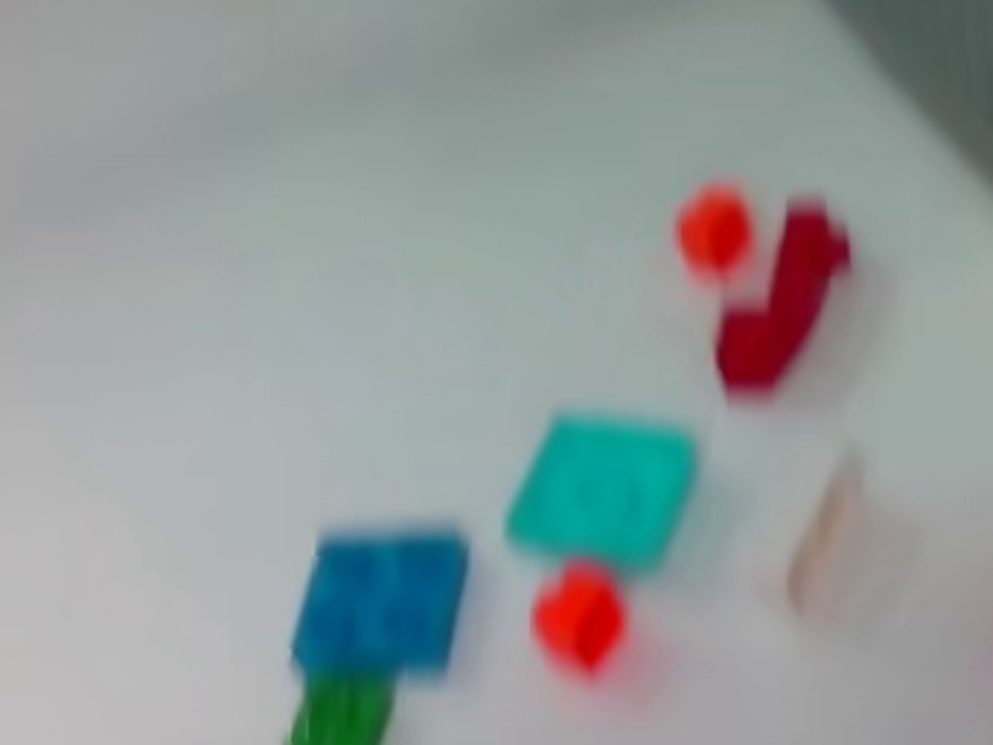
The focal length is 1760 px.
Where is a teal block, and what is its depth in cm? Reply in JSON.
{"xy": [604, 493], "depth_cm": 36.6}
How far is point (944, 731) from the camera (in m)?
0.32
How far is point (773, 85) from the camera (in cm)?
45.8
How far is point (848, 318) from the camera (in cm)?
39.3
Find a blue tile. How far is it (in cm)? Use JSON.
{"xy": [377, 615], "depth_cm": 36.1}
